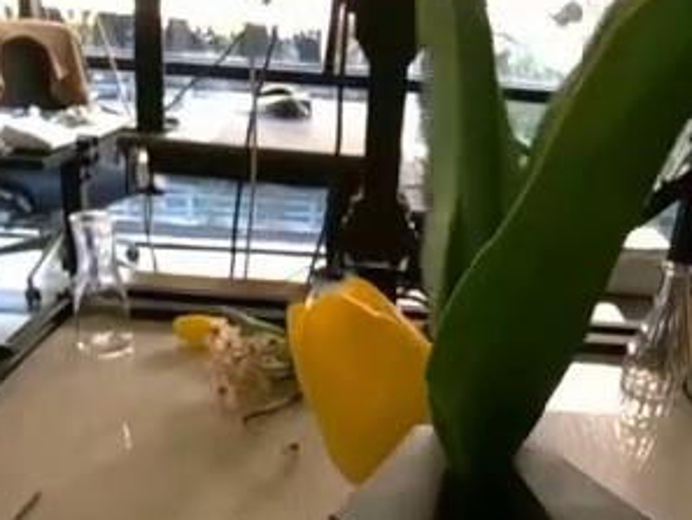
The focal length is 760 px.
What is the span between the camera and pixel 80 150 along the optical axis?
2.313m

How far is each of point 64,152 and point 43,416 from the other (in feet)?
5.424

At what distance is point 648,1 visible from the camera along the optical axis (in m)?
0.080

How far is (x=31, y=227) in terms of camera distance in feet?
11.390

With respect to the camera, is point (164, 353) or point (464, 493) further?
point (164, 353)

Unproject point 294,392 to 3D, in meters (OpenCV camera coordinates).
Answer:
(-0.051, 0.135, 0.759)

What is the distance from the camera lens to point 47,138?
7.183 ft

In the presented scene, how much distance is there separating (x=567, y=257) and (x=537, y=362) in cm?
1.3

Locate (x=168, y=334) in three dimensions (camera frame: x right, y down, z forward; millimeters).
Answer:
(-203, 88, 884)

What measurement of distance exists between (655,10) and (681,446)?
28.61 inches

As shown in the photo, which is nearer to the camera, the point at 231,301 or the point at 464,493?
the point at 464,493

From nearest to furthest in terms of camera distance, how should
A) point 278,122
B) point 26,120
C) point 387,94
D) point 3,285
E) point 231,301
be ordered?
point 387,94
point 231,301
point 278,122
point 26,120
point 3,285

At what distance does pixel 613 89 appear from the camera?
8.1 cm

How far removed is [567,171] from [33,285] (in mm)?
3417

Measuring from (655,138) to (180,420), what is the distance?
2.218ft

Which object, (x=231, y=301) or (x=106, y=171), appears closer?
(x=231, y=301)

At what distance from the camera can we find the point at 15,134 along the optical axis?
212.9 centimetres

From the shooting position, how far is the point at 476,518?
0.091 metres

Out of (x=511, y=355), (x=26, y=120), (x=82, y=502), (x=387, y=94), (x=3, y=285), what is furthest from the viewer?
(x=3, y=285)

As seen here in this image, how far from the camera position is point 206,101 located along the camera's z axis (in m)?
1.580

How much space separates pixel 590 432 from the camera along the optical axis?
72.4 cm

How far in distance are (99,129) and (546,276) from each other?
261.2 cm

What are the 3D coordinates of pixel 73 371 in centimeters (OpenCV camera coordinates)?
(-27.7, 11.6, 78.6)
